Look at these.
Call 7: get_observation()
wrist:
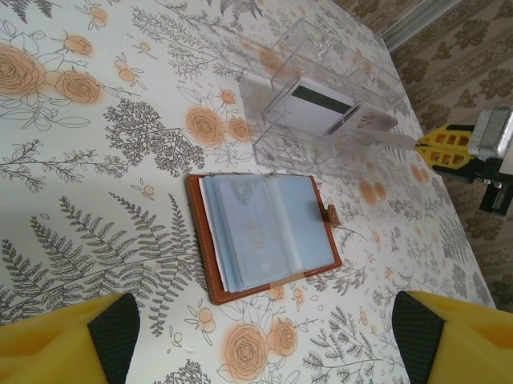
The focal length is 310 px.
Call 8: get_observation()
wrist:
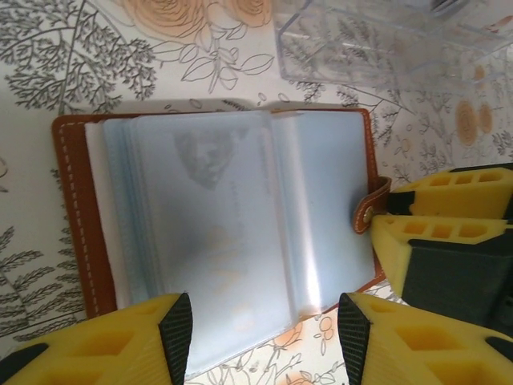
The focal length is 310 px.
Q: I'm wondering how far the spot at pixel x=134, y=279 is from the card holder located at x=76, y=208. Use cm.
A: 3.1
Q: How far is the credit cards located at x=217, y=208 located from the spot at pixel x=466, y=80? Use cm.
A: 26.6
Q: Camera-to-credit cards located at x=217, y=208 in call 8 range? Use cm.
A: 12.0
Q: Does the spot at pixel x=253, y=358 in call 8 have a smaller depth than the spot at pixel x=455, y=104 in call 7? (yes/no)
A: yes
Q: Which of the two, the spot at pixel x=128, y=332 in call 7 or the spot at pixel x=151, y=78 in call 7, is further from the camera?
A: spot at pixel x=151, y=78 in call 7
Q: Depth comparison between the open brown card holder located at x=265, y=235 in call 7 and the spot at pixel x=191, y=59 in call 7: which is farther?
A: spot at pixel x=191, y=59 in call 7
